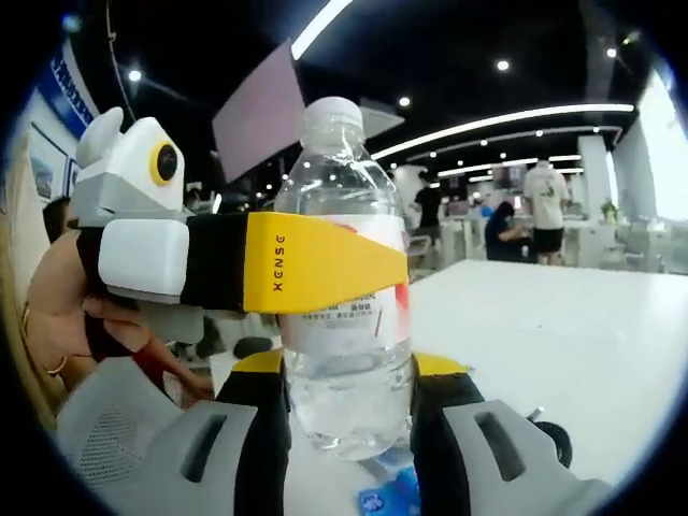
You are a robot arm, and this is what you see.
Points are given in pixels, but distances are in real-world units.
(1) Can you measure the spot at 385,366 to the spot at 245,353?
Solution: Somewhere around 46.9 cm.
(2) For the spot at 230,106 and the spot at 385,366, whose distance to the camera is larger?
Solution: The spot at 230,106, I'd say.
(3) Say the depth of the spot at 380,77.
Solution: About 225.7 cm.
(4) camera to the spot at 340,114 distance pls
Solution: I'd estimate 8.9 cm.
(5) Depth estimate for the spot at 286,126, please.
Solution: Roughly 56.2 cm.
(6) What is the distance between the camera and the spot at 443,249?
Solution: 330.6 cm.
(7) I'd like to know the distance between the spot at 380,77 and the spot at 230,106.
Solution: Estimated: 244.7 cm.
